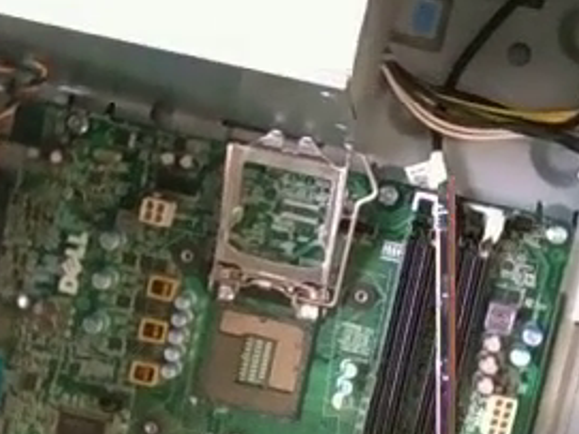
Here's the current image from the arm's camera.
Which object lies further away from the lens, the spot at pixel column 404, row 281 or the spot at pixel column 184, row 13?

The spot at pixel column 404, row 281

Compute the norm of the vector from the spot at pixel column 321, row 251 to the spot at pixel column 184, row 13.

154 millimeters

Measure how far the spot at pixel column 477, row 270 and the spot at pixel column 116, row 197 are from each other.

152 millimeters

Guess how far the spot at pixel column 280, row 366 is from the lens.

351 millimeters

